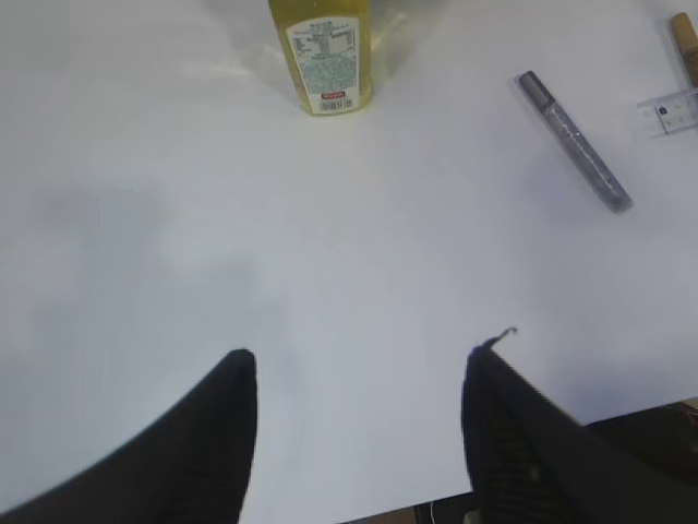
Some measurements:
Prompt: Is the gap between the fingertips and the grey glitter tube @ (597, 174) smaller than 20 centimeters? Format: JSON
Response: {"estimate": false}

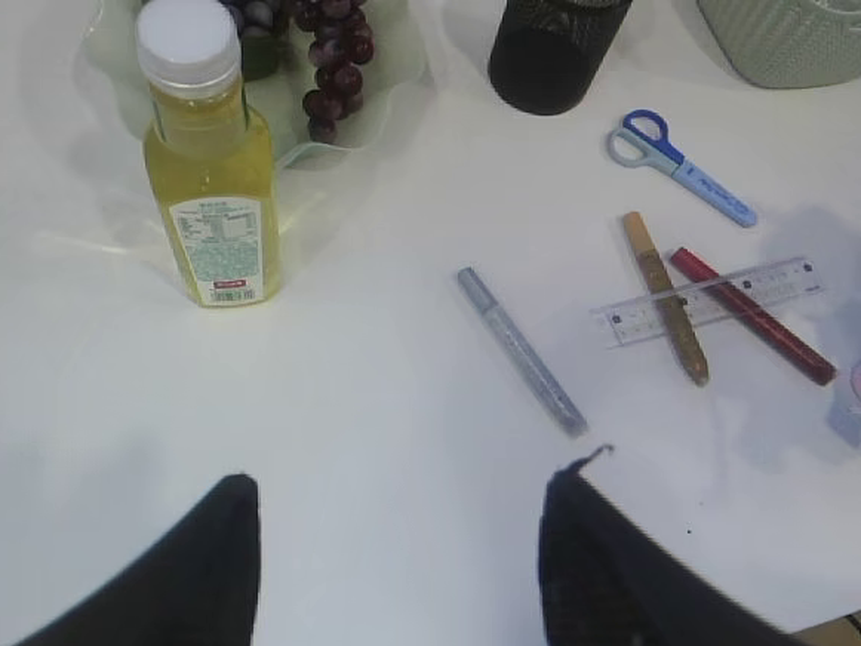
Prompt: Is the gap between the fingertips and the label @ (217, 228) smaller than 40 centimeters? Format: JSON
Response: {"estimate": true}

